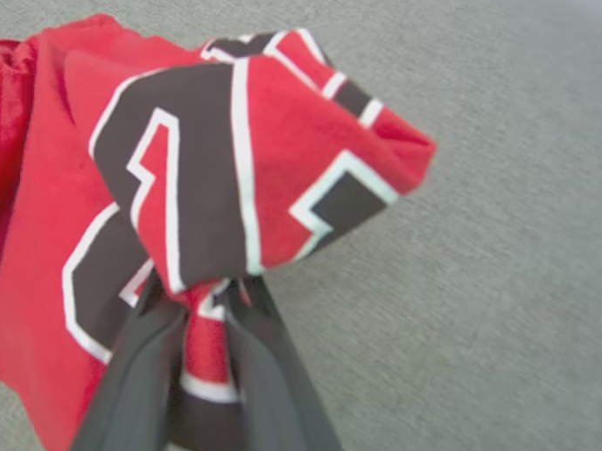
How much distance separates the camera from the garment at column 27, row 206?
11.0 cm

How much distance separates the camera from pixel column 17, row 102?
11.9 cm

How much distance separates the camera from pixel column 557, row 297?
21.7 cm

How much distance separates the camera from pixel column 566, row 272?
22.3 cm

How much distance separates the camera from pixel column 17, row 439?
16.2 cm

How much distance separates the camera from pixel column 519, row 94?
26.0 cm

